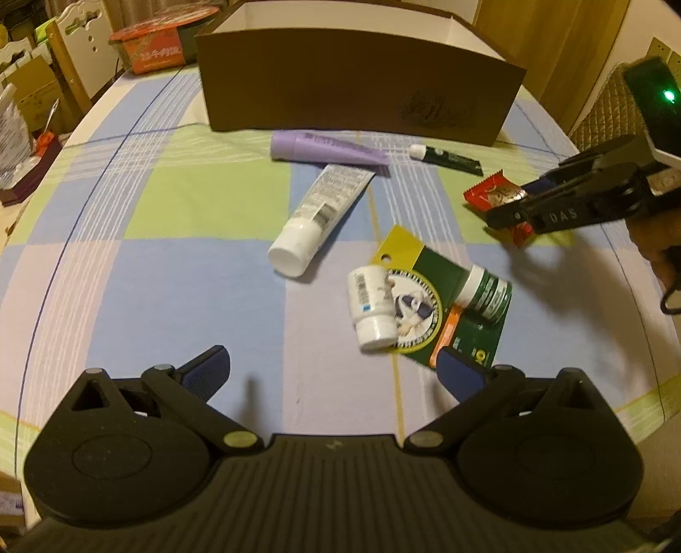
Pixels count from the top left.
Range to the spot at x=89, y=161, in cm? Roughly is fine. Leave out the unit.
28

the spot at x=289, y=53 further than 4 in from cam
Yep.

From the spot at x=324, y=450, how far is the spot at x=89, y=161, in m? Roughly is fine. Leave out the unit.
0.41

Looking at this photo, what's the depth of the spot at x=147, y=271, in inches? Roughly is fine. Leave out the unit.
8

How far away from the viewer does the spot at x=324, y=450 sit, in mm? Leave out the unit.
58

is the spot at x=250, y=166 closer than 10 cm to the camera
Nope.

